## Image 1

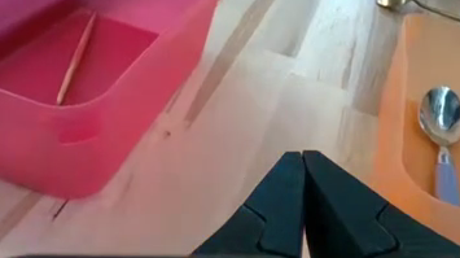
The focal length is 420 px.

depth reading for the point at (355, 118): 29.6 centimetres
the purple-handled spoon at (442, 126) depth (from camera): 28.2 centimetres
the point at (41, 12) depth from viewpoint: 31.1 centimetres
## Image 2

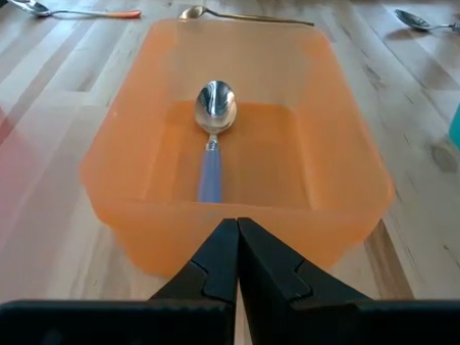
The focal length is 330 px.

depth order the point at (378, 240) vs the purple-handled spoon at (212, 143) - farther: the purple-handled spoon at (212, 143)
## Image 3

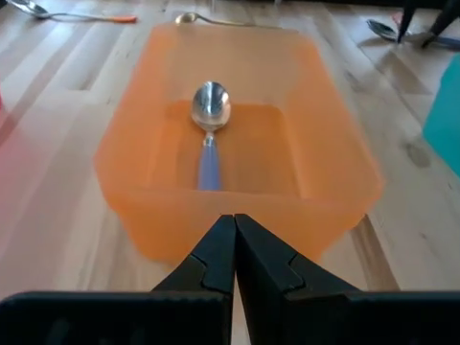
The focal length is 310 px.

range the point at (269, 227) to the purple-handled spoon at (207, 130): 13.1 centimetres
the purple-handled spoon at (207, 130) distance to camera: 25.6 centimetres
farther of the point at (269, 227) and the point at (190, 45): the point at (190, 45)
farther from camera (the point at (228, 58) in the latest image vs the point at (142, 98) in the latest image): the point at (228, 58) in the latest image
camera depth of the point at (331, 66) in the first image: 34.5 centimetres
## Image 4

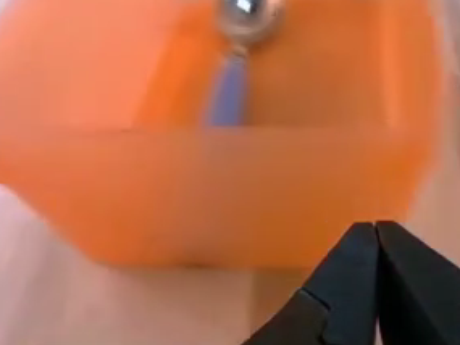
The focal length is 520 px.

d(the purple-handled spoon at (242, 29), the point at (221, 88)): 4.1 centimetres
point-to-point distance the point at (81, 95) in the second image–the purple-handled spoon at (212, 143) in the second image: 14.2 centimetres
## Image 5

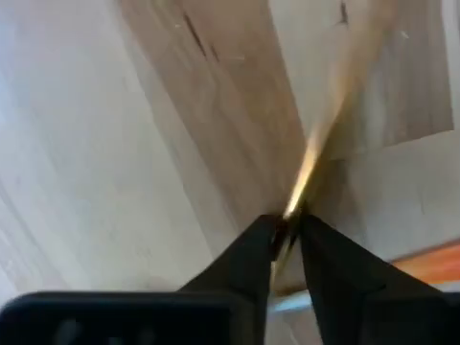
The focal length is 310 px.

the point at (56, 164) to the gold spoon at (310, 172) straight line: 8.0 centimetres
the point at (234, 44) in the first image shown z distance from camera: 34.8 centimetres
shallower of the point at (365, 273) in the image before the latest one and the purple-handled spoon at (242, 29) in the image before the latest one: the point at (365, 273) in the image before the latest one
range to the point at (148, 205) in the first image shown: 22.0 centimetres
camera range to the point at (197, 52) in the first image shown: 30.3 centimetres
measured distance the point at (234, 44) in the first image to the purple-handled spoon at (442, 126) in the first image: 17.3 centimetres
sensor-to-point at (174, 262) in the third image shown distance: 17.3 centimetres
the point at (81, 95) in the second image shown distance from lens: 29.1 centimetres
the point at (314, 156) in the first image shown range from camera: 10.1 centimetres
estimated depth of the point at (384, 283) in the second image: 17.9 centimetres
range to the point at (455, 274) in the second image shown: 18.6 centimetres
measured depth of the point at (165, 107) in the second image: 27.2 centimetres
